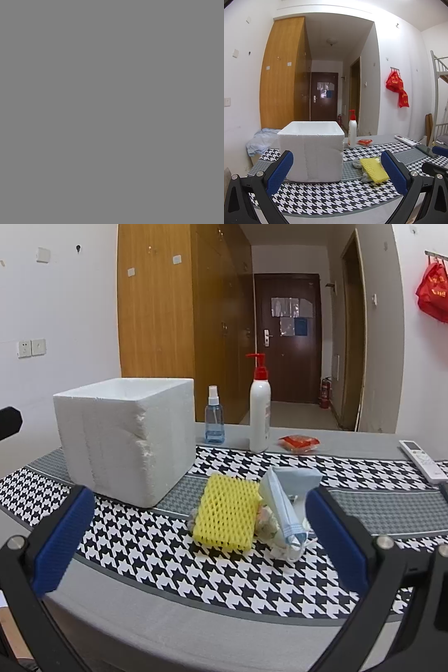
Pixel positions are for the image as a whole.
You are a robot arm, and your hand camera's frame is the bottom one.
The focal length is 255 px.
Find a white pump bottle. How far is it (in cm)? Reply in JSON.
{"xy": [259, 408], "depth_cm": 48.4}
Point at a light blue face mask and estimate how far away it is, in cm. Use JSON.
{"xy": [282, 514], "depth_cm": 22.7}
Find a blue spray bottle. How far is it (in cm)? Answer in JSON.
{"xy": [215, 417], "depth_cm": 55.7}
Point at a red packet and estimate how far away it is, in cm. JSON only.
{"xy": [299, 442], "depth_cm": 49.4}
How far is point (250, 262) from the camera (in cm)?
327.9
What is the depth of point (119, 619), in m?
0.17
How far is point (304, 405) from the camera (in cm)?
368.3
